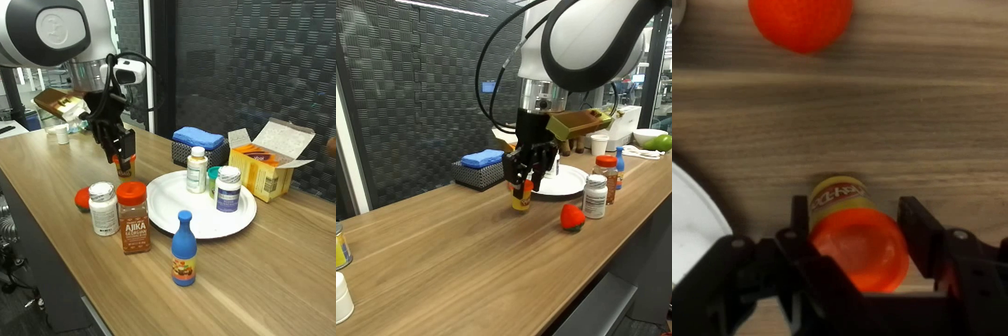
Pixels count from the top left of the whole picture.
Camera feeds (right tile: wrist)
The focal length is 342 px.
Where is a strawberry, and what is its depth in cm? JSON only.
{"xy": [802, 23], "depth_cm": 13.2}
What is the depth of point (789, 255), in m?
0.11
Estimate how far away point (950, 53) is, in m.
0.18
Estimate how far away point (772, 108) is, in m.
0.20
